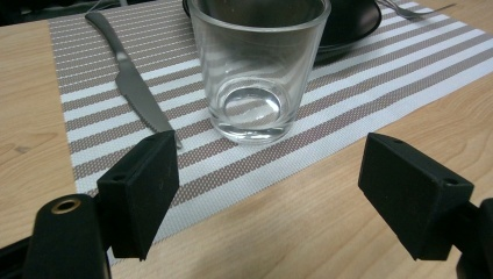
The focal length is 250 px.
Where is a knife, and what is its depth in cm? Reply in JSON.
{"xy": [130, 84], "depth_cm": 21.1}
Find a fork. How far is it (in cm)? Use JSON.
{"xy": [402, 12], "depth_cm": 32.7}
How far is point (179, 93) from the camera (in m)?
0.21
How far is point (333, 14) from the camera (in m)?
0.30
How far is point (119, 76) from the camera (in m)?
0.22
